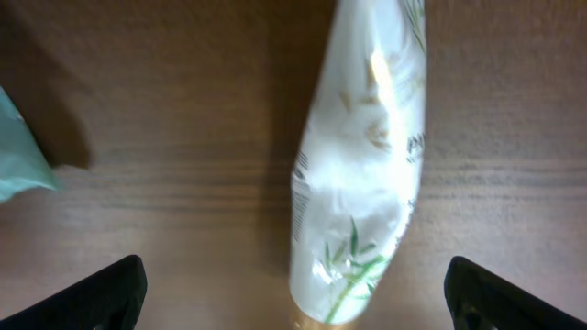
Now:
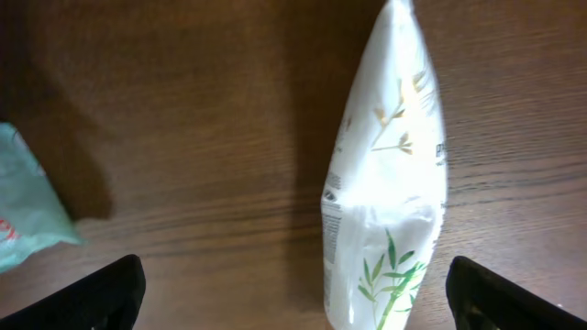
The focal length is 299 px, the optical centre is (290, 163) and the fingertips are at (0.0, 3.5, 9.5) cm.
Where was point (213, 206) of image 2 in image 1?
[189, 167]
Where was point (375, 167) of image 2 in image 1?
[342, 153]
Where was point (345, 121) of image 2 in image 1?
[314, 100]
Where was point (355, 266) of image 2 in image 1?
[318, 247]
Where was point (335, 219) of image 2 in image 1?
[303, 198]
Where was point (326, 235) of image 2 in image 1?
[294, 212]
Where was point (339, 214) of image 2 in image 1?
[308, 195]
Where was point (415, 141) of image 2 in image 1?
[384, 133]
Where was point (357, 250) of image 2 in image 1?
[321, 232]
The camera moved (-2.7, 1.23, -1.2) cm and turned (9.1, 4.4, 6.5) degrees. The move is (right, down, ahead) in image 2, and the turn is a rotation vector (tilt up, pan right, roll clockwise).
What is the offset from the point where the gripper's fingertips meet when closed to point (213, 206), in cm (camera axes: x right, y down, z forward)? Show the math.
Match in image 1: (189, 167)
Lens distortion: small
With the camera's turn undone = (189, 167) rotated by (-9.1, -4.4, -6.5) degrees = (164, 229)
Parallax in x = 164 - 213 = -49 px
Pixels from centre = 164 - 290 = -126 px
Depth = (focal length × move right - pixels from centre × move ahead) / parallax = (299 × (-2.7) - (-126) × (-1.2)) / (-49) = (-807.3 - 151.2) / (-49) = -958.5 / (-49) = 19.6 cm
Right of the camera = (x - centre x) × depth / focal length = (213 - 290) × 19.6 / 299 = -5.0 cm
Down from the camera = (y - centre y) × depth / focal length = (206 - 163) × 19.6 / 299 = 2.8 cm
From the fingertips = (right, down, depth) - fingertips = (-5.0, 2.8, 19.6) - (0.0, 3.5, 9.5) = (-5.0, -0.7, 10.1) cm
If I closed now, would that point be between the fingertips? no
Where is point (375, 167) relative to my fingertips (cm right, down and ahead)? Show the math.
Match in image 1: (342, 153)
Lens distortion: small
With the camera's turn undone = (342, 153) rotated by (-9.1, -4.4, -6.5) degrees = (320, 196)
Parallax in x = 320 - 375 = -55 px
Pixels from centre = 320 - 290 = 30 px
Depth = (focal length × move right - pixels from centre × move ahead) / parallax = (299 × (-2.7) - 30 × (-1.2)) / (-55) = (-807.3 - (-36)) / (-55) = -771.3 / (-55) = 14.0 cm
Right of the camera = (x - centre x) × depth / focal length = (375 - 290) × 14.0 / 299 = 4.0 cm
Down from the camera = (y - centre y) × depth / focal length = (167 - 163) × 14.0 / 299 = 0.2 cm
From the fingertips = (right, down, depth) - fingertips = (4.0, 0.2, 14.0) - (0.0, 3.5, 9.5) = (4.0, -3.3, 4.5) cm
If I closed now, would that point be between the fingertips? no
